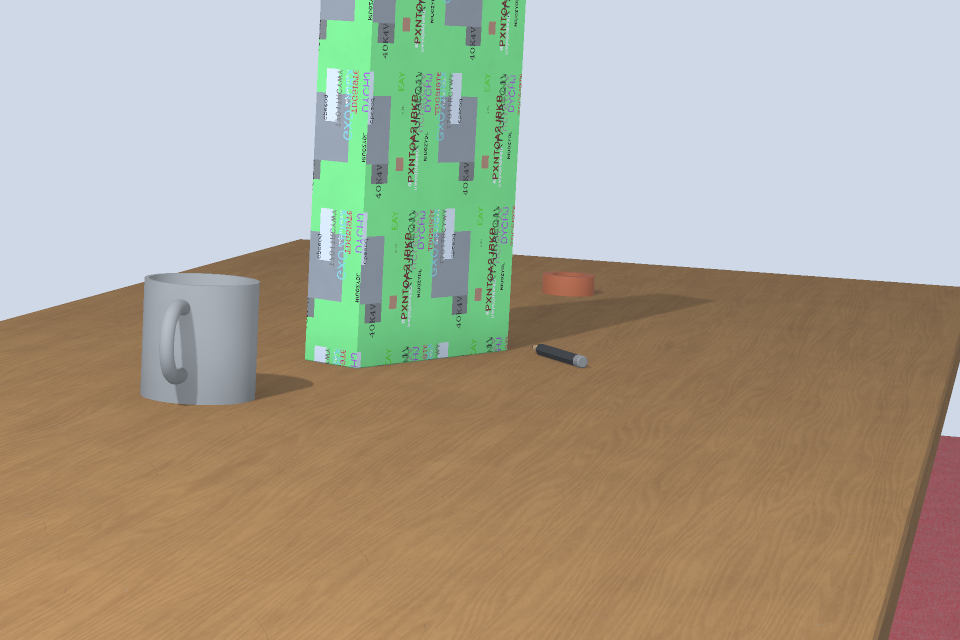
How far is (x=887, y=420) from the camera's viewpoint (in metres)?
1.823

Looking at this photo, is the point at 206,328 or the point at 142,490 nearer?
the point at 142,490

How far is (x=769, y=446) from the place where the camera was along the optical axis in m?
1.685

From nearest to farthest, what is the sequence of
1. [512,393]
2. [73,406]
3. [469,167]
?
[73,406] < [512,393] < [469,167]

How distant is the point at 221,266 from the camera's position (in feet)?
8.586

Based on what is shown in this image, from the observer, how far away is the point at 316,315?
196.2 cm

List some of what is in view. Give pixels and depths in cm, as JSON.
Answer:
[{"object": "mug", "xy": [199, 338], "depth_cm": 172.7}]

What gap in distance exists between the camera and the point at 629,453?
1630mm

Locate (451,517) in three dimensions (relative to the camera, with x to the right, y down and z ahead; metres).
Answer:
(-0.015, 0.107, 1.397)

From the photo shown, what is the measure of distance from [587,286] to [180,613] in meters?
1.395

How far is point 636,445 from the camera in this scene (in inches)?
65.41

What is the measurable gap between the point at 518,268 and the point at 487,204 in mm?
710

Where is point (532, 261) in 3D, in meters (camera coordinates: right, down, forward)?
(0.058, -0.064, 2.837)

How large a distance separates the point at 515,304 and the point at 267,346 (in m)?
0.430

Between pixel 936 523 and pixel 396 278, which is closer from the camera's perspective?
pixel 396 278

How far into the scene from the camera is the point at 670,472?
1.569m

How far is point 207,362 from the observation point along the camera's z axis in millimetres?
1730

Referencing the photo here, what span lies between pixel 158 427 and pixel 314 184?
1.216 ft
